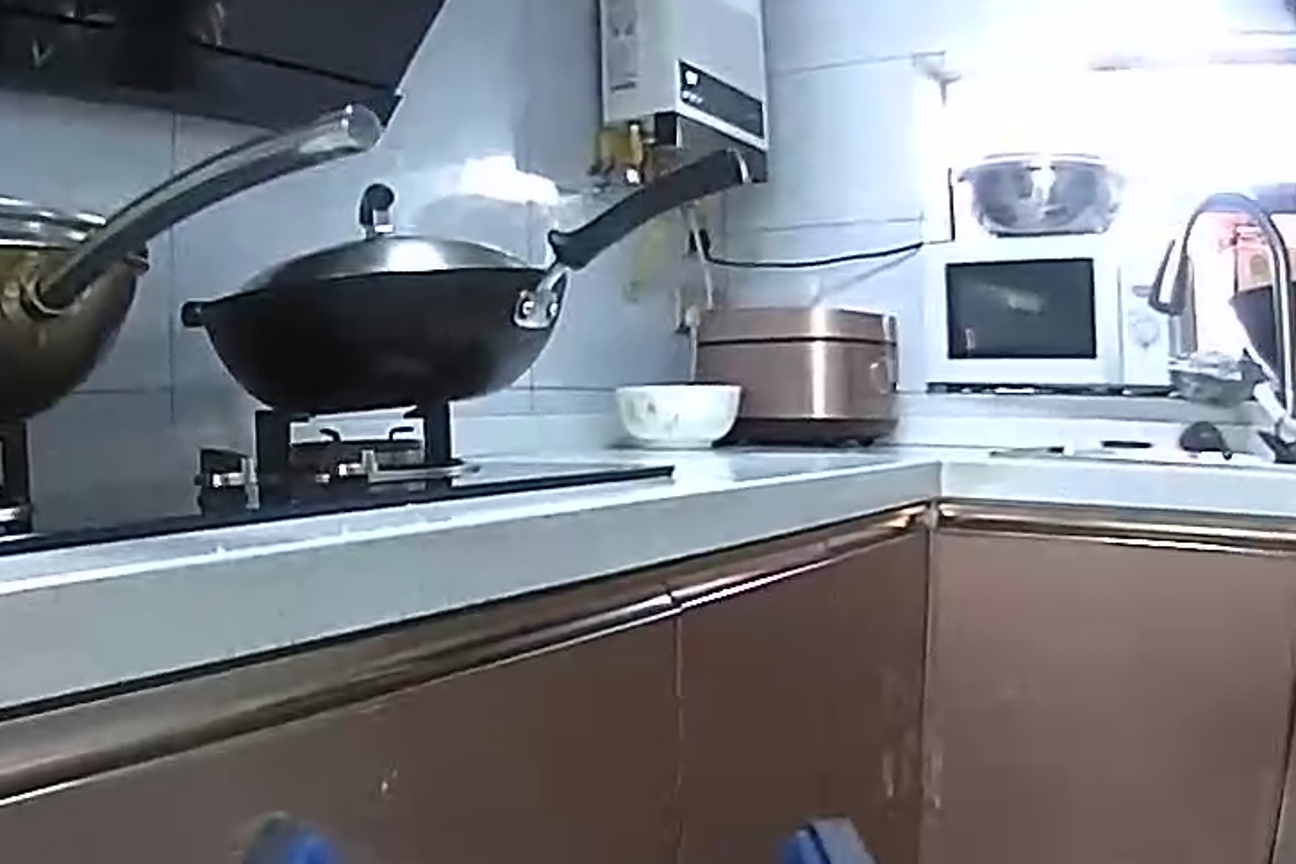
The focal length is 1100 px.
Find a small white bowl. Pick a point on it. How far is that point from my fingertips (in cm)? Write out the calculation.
Where the fingertips would meet: at (555, 842), depth ≈ 13.1 cm
Small white bowl: at (657, 413), depth ≈ 149.6 cm
Forward = object depth − fingertip depth = 149.6 − 13.1 = 136.5 cm
Right of the fingertips ≈ 13.8 cm
Down from the fingertips ≈ -23.2 cm
Distance = √(forward² + right² + down²) = √(136.5² + 13.8² + (-23.2)²) = 139.1 cm
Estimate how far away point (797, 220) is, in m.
1.847
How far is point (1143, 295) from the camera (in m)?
1.480
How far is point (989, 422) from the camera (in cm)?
169.5
